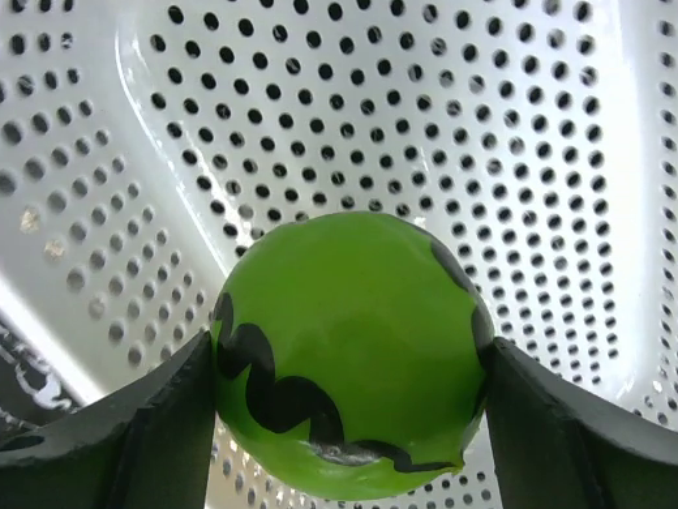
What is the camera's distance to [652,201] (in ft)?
0.716

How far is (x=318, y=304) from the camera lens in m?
0.116

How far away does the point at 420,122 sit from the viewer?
207mm

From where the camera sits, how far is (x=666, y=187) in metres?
0.210

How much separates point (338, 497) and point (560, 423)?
6.4 centimetres

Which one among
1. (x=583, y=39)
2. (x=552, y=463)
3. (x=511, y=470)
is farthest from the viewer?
(x=583, y=39)

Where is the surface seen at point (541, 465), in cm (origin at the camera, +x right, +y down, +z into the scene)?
(3.9, 4.1, 9.5)

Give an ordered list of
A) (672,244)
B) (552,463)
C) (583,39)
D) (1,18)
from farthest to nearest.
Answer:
1. (672,244)
2. (583,39)
3. (1,18)
4. (552,463)

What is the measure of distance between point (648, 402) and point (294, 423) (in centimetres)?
25.1

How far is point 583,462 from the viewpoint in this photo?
7.6cm

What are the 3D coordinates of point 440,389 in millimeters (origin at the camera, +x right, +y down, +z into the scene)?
(23, 31, 115)

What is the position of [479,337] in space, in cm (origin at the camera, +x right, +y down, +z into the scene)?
(3.4, 2.0, 12.3)

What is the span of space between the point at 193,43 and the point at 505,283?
172 mm

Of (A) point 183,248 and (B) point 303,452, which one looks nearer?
(B) point 303,452

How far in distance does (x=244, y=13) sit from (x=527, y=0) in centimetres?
10.2

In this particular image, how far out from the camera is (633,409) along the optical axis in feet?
0.925

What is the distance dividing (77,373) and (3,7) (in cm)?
10.6

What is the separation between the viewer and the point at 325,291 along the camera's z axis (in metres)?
0.117

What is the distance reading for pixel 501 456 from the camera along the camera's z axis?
0.124 metres

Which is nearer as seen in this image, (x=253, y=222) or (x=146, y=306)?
(x=146, y=306)

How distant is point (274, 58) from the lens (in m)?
0.194

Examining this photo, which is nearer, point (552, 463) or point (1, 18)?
point (552, 463)

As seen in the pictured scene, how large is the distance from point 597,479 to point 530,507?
0.036 m
